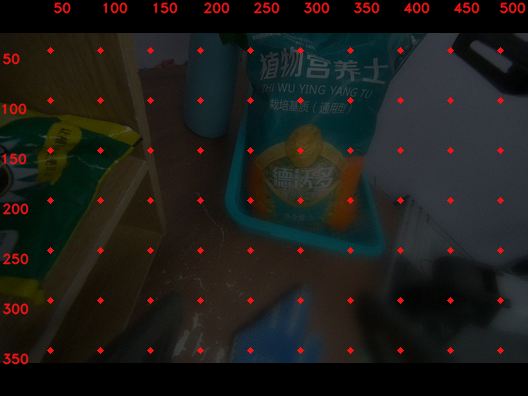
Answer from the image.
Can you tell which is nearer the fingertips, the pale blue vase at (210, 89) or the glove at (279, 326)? the glove
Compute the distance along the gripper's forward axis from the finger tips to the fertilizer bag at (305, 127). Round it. around 19 cm
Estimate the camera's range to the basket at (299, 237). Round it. around 25 cm
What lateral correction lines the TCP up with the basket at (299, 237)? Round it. right: 5 cm
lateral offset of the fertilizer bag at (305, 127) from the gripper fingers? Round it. right: 5 cm
